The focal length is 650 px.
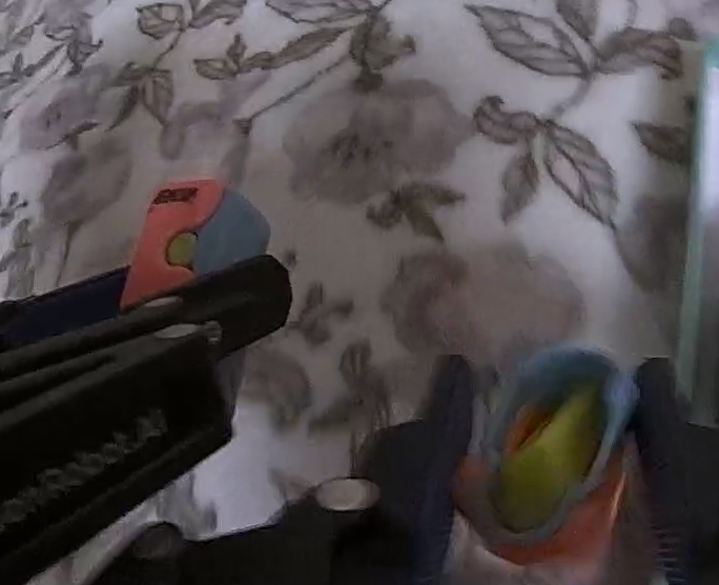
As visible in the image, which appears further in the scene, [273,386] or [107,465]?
[273,386]

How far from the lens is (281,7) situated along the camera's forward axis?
296 mm

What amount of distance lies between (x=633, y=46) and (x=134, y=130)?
0.23 m

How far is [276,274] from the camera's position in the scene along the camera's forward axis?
163 millimetres

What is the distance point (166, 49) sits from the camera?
0.32m

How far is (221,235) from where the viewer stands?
16.9 centimetres

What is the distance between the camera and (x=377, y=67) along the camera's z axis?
0.26 meters

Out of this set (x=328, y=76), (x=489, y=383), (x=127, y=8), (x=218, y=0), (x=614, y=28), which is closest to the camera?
(x=489, y=383)

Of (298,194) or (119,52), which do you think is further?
(119,52)

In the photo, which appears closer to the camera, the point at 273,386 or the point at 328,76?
the point at 273,386

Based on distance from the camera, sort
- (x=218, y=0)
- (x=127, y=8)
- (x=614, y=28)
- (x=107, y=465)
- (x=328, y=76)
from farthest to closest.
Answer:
(x=127, y=8) → (x=218, y=0) → (x=328, y=76) → (x=614, y=28) → (x=107, y=465)

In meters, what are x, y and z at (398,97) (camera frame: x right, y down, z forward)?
(0.014, -0.076, 0.246)

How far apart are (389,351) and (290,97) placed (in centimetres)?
12.3

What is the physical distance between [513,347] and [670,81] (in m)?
0.11

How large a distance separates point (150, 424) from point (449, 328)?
0.13 m

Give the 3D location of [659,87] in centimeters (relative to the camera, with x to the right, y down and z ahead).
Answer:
(10.5, -7.3, 20.4)

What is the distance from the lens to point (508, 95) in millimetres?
227

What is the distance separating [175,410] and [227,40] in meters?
0.26

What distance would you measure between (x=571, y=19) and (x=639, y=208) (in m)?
0.09

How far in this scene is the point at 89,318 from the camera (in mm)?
168

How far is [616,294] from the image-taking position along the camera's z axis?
0.615 feet

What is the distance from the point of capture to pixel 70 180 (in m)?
0.31

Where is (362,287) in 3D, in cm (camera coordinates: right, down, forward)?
(0.1, -0.2, 22.3)
